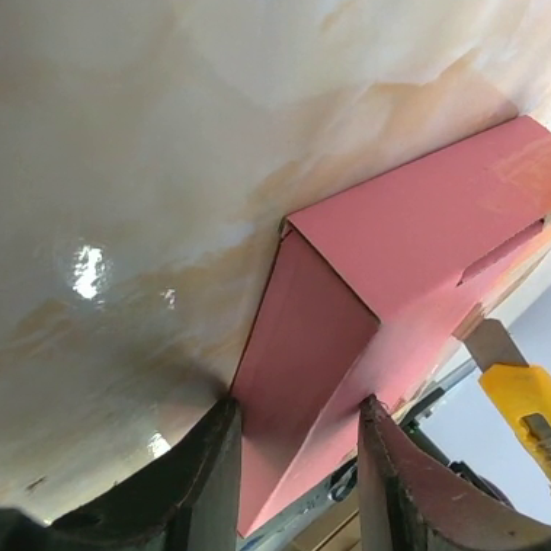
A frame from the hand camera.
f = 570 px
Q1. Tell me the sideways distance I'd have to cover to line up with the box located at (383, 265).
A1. Right: 1.4 cm

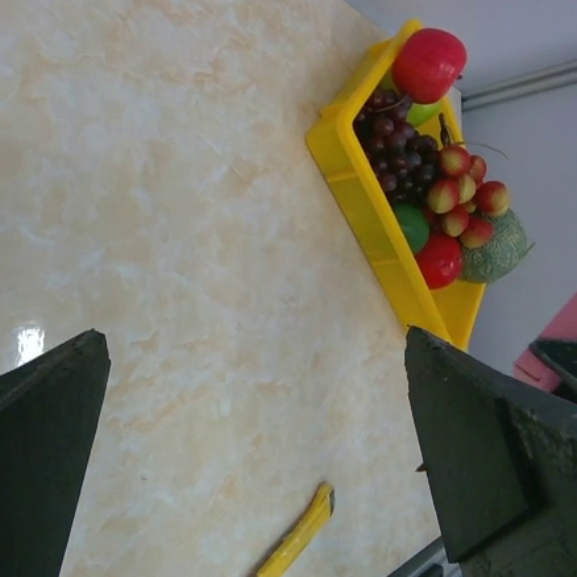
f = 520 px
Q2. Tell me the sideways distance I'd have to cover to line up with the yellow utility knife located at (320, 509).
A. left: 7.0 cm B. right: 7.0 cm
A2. B.

